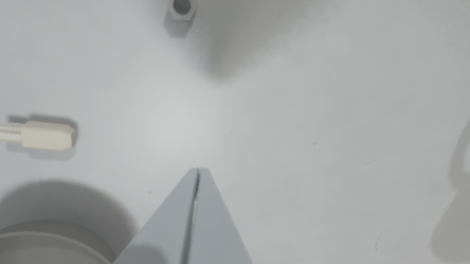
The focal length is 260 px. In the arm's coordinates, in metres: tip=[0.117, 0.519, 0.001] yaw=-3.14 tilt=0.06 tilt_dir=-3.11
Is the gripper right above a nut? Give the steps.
Nut: at (173, 5)
Spot straight below the gripper: (201, 118)
Offset right in the image ~ -0.016 m
Offset up in the image ~ 0.079 m
Image right, in the arm's axes = (cos(yaw), sin(yaw)) = (cos(-3.14), sin(-3.14)) = (-1.000, -0.002)
Image up, in the arm's axes = (-sin(yaw), cos(yaw)) = (0.002, -1.000)
Move = offset right * image right + offset up * image up = -0.016 * (-1.000, -0.002) + 0.079 * (0.002, -1.000) = (0.016, -0.079) m
Target = tip + move = (0.117, 0.519) + (0.016, -0.079) = (0.133, 0.440) m
Length of the move = sqrt(0.016**2 + (-0.079)**2) = 0.081 m
Lined up (within 0.02 m)? 0.081 >= 0.02, so no
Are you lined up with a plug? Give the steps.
Plug: at (38, 135)
Spot straight below the gripper: (201, 118)
Offset right in the image ~ -0.110 m
Offset up in the image ~ -0.005 m
Image right, in the arm's axes = (cos(yaw), sin(yaw)) = (cos(-3.14), sin(-3.14)) = (-1.000, -0.002)
Image up, in the arm's axes = (-sin(yaw), cos(yaw)) = (0.002, -1.000)
Move = offset right * image right + offset up * image up = -0.110 * (-1.000, -0.002) + (-0.005) * (0.002, -1.000) = (0.110, 0.005) m
Target = tip + move = (0.117, 0.519) + (0.110, 0.005) = (0.227, 0.524) m
Length of the move = sqrt(0.110**2 + 0.005**2) = 0.110 m
Lined up (within 0.02 m)? 0.110 >= 0.02, so no
